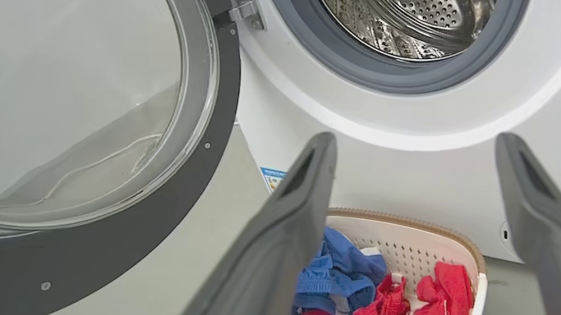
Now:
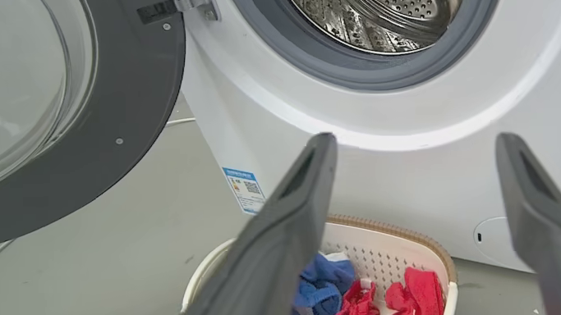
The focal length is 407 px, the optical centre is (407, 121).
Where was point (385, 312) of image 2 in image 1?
[416, 304]
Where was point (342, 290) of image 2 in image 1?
[376, 282]
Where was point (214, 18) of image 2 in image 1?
[261, 27]
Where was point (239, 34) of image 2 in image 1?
[283, 42]
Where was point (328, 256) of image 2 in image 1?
[362, 250]
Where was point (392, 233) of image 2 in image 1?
[422, 228]
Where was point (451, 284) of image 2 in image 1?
[481, 275]
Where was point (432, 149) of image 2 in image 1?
[461, 149]
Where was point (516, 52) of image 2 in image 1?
[542, 57]
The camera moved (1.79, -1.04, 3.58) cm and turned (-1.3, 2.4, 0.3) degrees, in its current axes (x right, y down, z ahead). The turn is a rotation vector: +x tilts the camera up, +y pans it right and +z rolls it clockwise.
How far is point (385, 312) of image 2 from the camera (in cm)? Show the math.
Same point in image 1: (416, 304)
Lens distortion: small
Corrected for the turn = (416, 304) rotated by (1.3, -2.4, -0.3) degrees = (400, 293)
Parallax in y = 293 - 312 = -19 px
Pixels from centre = 293 - 121 = 172 px
Depth = (focal length * move down - pixels from centre * move ahead) / parallax = (407 * (-1.04) - 172 * 3.58) / (-19) = (-423.28 - 615.76) / (-19) = -1039.04 / (-19) = 54.7 cm
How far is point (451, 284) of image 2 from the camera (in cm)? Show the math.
Same point in image 1: (481, 275)
Lens distortion: small
Corrected for the turn = (481, 275) rotated by (1.3, -2.4, -0.3) degrees = (464, 263)
Parallax in y = 263 - 284 = -21 px
Pixels from centre = 263 - 121 = 142 px
Depth = (focal length * move down - pixels from centre * move ahead) / parallax = (407 * (-1.04) - 142 * 3.58) / (-21) = (-423.28 - 508.36) / (-21) = -931.64 / (-21) = 44.4 cm
